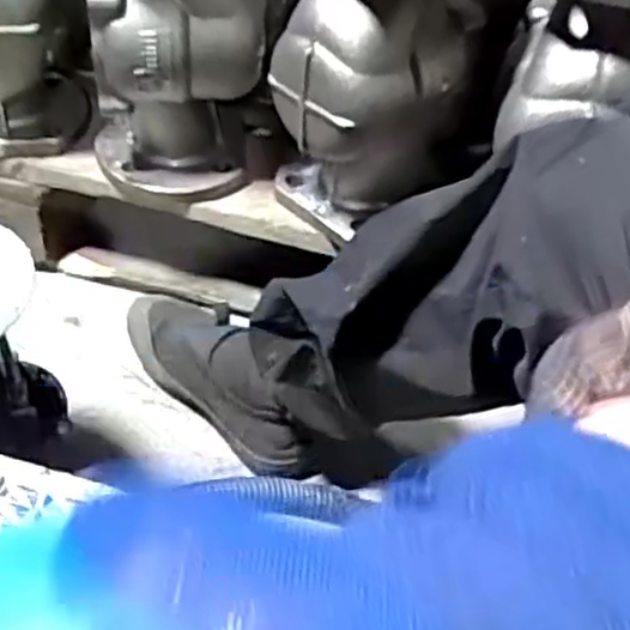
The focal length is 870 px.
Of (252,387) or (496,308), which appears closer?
(496,308)

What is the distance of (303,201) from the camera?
2.749 feet

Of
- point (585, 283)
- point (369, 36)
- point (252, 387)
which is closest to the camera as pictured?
point (585, 283)

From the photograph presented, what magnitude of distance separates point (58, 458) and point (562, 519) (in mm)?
588

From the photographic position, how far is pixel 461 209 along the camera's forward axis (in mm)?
514

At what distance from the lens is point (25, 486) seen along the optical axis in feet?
1.675

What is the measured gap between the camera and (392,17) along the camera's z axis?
0.687 m

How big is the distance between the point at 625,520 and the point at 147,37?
646mm

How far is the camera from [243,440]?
763mm

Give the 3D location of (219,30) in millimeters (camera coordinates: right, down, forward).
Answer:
(-80, -240, 730)

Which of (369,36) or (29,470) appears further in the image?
(369,36)

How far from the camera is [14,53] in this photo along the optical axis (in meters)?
0.743

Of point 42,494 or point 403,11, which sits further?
point 403,11

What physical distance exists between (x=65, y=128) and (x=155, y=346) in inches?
10.44

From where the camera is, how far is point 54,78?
0.895 metres

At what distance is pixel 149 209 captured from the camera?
85.9cm

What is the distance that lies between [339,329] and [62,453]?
0.835 feet

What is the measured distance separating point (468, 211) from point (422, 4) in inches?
9.95

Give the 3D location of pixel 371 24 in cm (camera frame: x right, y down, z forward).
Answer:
(4.4, -22.5, 67.4)

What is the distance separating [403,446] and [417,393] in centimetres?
18.8

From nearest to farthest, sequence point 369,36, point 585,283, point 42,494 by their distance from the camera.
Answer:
point 585,283 → point 42,494 → point 369,36

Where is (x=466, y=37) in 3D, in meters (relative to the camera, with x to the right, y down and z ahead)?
(0.127, -0.232, 0.729)

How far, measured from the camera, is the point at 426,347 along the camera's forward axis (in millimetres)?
564
